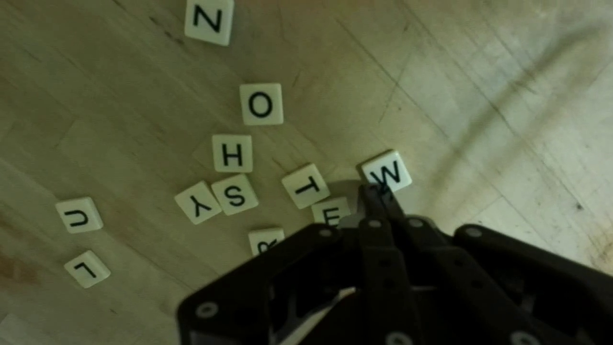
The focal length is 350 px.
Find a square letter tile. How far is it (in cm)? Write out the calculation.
Position in the image: (305, 185)
Edge pixels: (289, 195), (322, 178)
Size in the image = sqrt((322 - 289)^2 + (195 - 178)^2) = 37 px
Physical size: about 1.9 cm
Distance from the camera = focal length * physical size / size in the image = 350 * 1.9 / 37 = 18.0 cm
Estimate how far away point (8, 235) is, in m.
0.198
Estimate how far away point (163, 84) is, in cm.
16.3
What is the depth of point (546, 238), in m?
0.182
